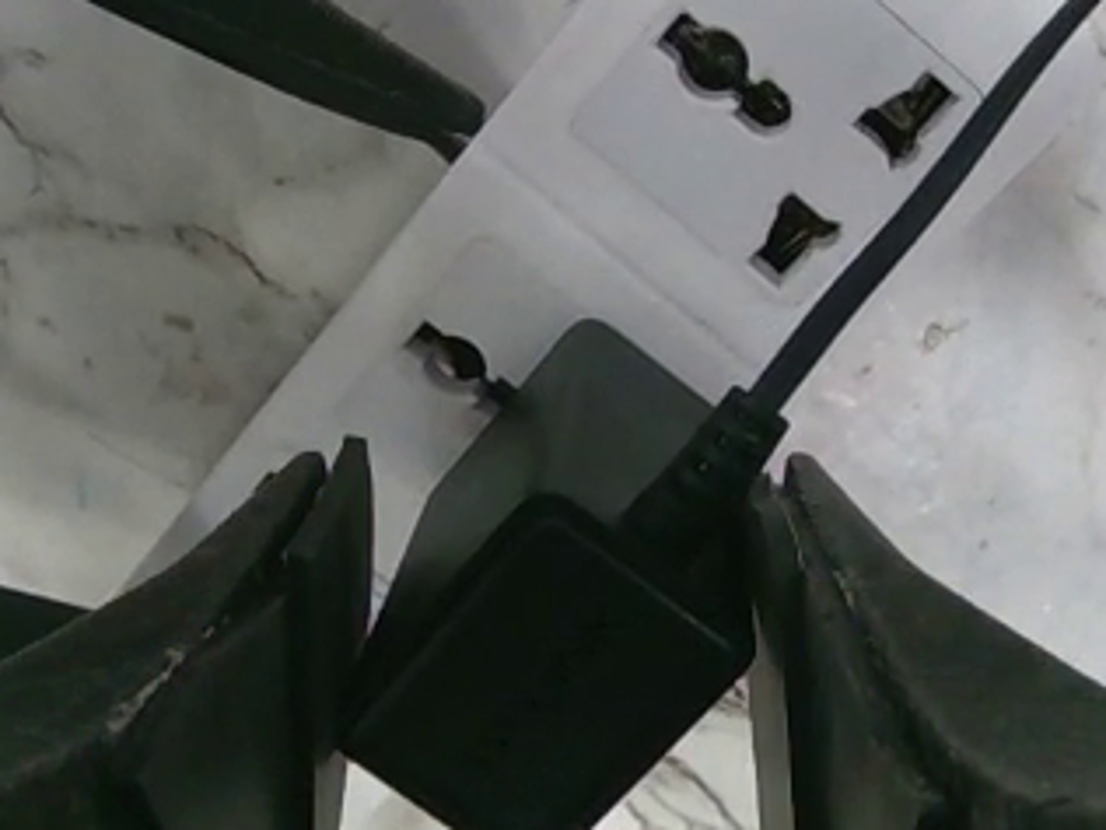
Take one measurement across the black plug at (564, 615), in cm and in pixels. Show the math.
Actual size ≈ 4.9 cm
Opposite edges: (428, 811), (709, 410)
Size in the image = sqrt((709 - 428)^2 + (811 - 410)^2) = 490 px
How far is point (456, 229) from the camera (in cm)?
16.0
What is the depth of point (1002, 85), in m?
0.143
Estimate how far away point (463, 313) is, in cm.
16.4
